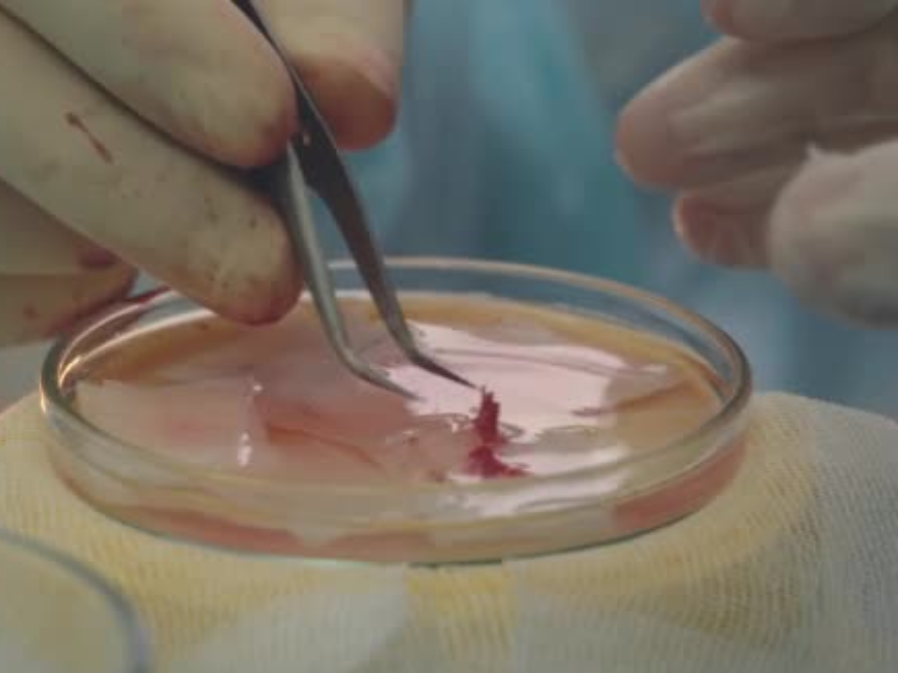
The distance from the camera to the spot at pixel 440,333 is 37.4 centimetres.
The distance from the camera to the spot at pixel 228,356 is 36.3 centimetres.
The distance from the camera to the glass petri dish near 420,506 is 29.2 centimetres.
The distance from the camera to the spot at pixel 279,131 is 34.2 centimetres.
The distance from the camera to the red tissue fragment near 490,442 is 32.5 centimetres.
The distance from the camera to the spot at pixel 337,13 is 36.3 centimetres.
